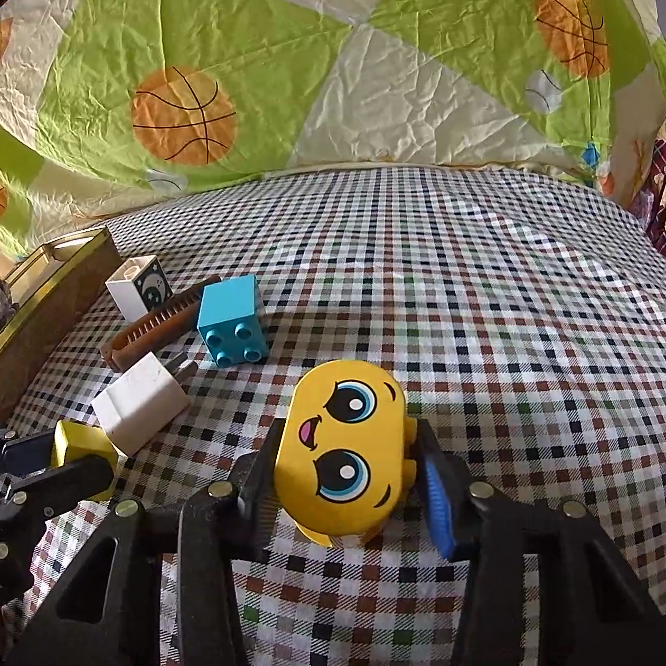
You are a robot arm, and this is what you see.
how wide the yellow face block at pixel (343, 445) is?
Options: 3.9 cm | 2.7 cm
3.9 cm
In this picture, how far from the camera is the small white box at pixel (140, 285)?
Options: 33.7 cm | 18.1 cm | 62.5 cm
18.1 cm
